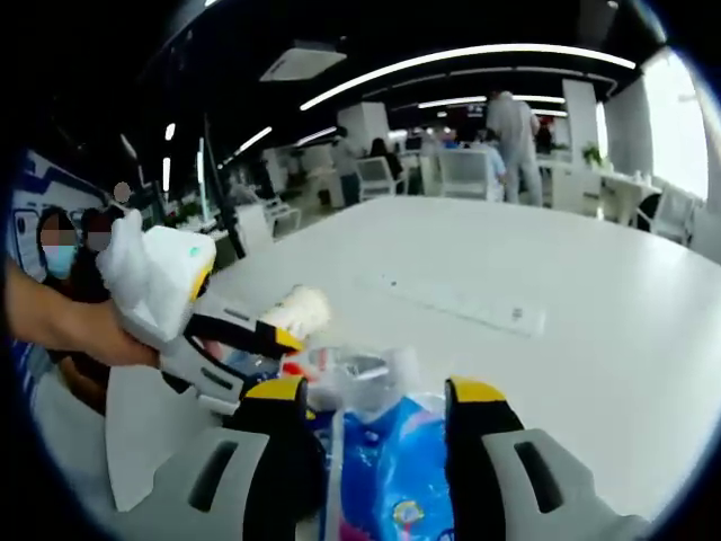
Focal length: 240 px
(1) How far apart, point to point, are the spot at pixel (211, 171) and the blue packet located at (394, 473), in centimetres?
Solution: about 85.7 cm
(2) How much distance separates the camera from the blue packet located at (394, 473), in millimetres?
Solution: about 108 mm
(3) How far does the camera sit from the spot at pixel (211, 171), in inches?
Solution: about 23.4 in
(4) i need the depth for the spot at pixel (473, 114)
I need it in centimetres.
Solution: about 234.7 cm
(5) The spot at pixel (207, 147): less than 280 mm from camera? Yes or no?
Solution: no
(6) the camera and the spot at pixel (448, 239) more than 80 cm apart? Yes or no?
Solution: no
